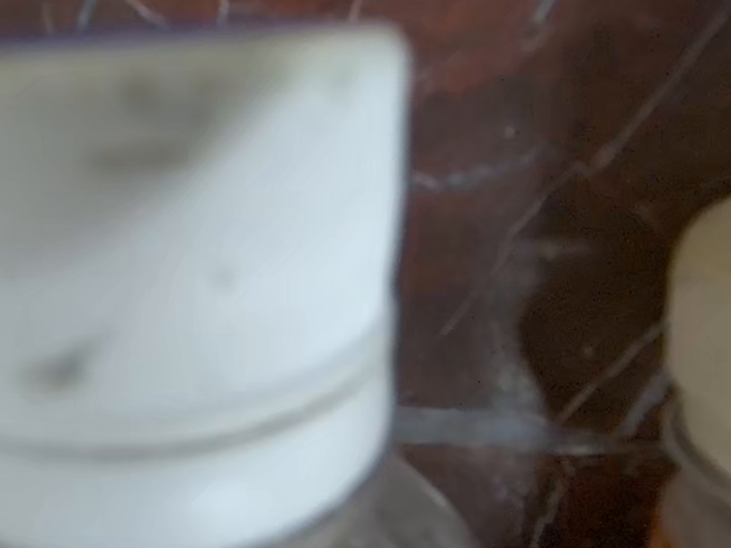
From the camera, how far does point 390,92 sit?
67 mm

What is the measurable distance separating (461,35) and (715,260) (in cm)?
2.8

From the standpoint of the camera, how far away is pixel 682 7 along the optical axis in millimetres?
67

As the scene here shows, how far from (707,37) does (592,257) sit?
0.79 inches

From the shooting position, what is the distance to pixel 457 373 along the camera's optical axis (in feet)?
0.259

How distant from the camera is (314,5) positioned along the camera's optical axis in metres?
0.063

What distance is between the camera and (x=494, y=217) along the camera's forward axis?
7.3 cm

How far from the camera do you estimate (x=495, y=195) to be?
0.072 meters

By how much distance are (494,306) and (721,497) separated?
1.02 inches

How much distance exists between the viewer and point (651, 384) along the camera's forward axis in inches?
3.21

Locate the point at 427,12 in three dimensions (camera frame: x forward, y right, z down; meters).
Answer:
(0.065, 0.005, -0.023)

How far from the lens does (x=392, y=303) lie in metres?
0.075

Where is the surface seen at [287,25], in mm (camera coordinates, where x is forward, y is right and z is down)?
(63, -8, -23)

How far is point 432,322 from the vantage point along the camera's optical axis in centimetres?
7.6

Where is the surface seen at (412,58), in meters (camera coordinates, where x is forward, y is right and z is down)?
(0.066, 0.003, -0.019)
